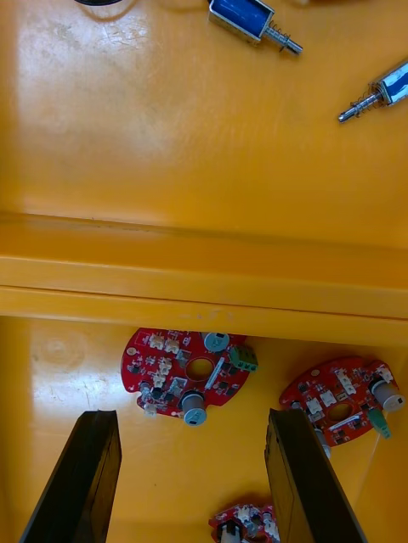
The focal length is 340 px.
The distance from the camera to the yellow bin seen at column 50, row 383 is twenty-five centimetres.
The spot at pixel column 328, row 54 has a depth from the camera of eighteen centimetres.
The depth of the spot at pixel column 160, row 229 is twenty-one centimetres.
By my estimate, the spot at pixel column 359, row 320 is sixteen centimetres from the camera.
The spot at pixel column 163, row 422 is at a depth of twenty-six centimetres.
The spot at pixel column 383, row 62 lies at roughly eighteen centimetres from the camera.
Relative to the camera, the spot at pixel column 363, row 61 sits at a depth of eighteen centimetres.
